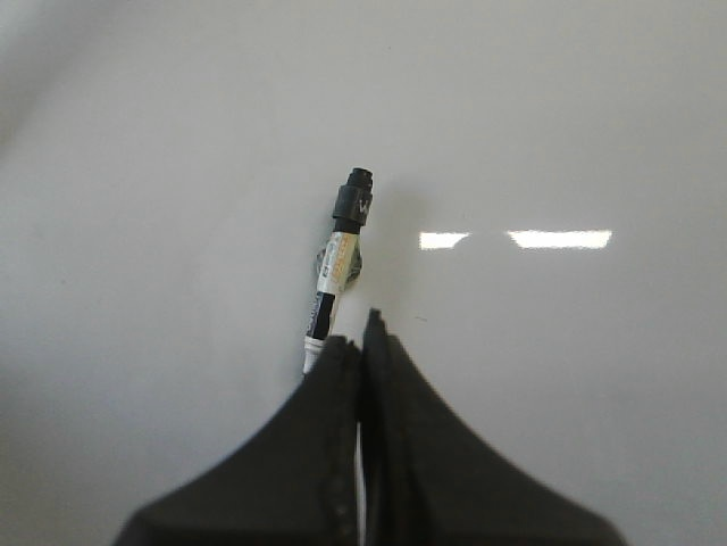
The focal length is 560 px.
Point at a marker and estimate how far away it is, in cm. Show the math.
Pixel: (354, 196)
Opposite edges: (320, 267), (348, 274)
Span in pixels = sqrt((348 - 320)**2 + (274 - 267)**2) = 29 px
Real span ~ 1.8 cm
Depth = focal length * real span / span in pixels = 560 * 1.8 / 29 = 34.8 cm
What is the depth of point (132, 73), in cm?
39.1
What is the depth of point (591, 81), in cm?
37.3
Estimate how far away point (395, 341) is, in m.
0.116
